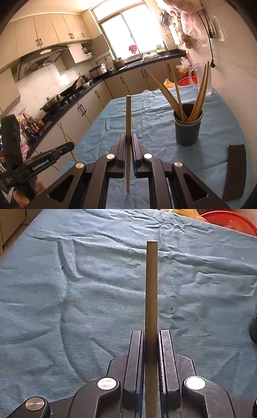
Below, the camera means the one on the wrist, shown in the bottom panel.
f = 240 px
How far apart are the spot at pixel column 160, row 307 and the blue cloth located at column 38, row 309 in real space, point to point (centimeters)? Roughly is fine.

approx. 18 centimetres

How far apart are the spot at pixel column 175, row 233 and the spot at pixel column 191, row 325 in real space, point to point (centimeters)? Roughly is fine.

approx. 27 centimetres

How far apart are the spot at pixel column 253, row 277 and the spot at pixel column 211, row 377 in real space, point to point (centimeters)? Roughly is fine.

approx. 28 centimetres

